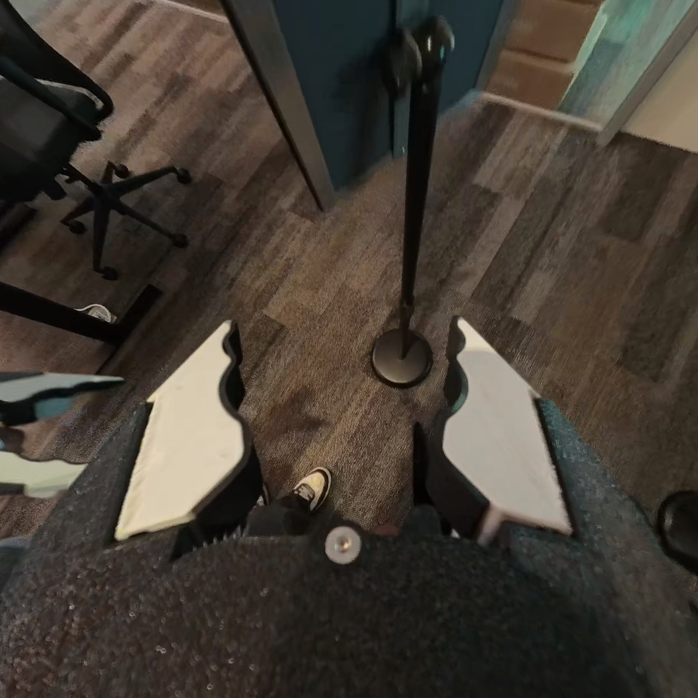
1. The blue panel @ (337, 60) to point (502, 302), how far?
1196 mm
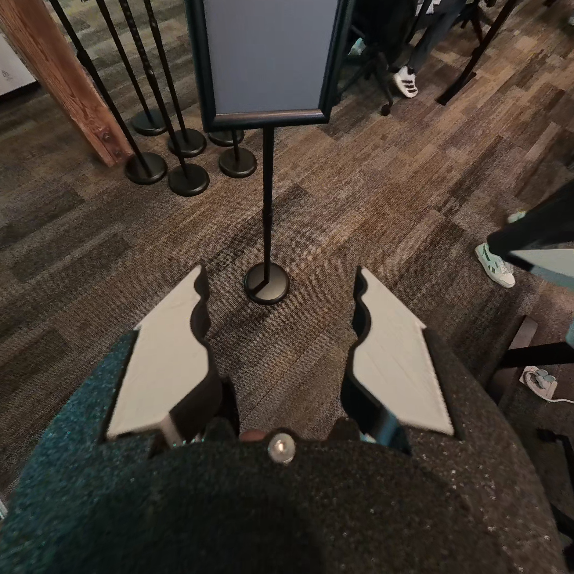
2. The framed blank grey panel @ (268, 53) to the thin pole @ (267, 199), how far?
355 mm
